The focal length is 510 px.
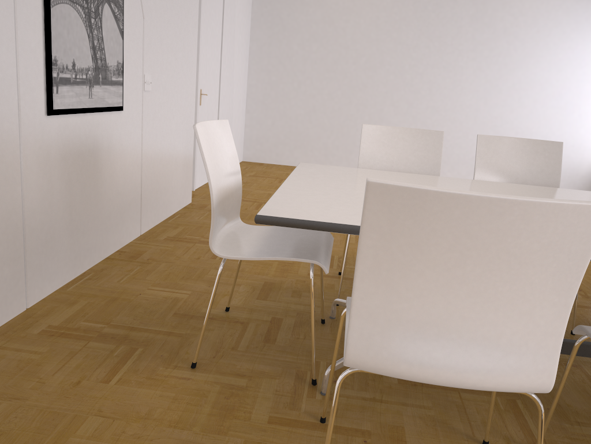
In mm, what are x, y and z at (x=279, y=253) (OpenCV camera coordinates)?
(-62, 160, 1938)

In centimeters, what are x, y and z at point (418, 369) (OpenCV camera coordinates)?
(28, 36, 115)

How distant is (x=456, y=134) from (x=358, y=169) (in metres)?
5.03

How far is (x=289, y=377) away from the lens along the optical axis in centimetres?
200

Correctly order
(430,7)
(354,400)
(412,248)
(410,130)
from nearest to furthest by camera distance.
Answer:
(412,248)
(354,400)
(410,130)
(430,7)

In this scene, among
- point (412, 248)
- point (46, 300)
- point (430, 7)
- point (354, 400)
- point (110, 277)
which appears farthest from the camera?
point (430, 7)

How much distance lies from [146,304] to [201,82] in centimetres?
314

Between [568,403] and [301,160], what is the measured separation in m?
5.81

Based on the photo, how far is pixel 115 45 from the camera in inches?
115

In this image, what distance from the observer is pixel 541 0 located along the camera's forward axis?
6685 mm

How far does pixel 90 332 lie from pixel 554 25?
6900 millimetres

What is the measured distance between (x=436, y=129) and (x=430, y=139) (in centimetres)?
445

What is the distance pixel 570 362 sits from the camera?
155 centimetres

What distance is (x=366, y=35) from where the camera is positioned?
276 inches

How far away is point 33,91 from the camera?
7.36ft

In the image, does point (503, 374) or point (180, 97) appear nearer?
point (503, 374)

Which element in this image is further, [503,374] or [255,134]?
[255,134]

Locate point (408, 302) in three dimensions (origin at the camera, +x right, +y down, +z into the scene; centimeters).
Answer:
(25, 20, 113)

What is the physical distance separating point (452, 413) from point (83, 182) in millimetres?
2127

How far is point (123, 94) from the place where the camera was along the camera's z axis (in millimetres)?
3098

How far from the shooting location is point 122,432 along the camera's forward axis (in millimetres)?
1608

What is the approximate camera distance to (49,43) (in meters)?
2.31

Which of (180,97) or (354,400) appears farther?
(180,97)
